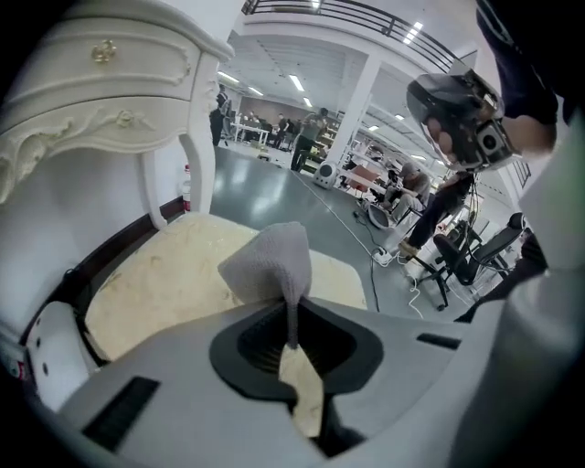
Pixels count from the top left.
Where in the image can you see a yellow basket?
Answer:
I don't see any yellow basket in this image.
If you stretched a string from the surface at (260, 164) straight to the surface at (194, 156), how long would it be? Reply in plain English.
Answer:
The vector from the surface at (260, 164) to the surface at (194, 156) has a length of 1.96 m.
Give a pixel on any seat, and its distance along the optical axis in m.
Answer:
(173, 275), 0.12 m
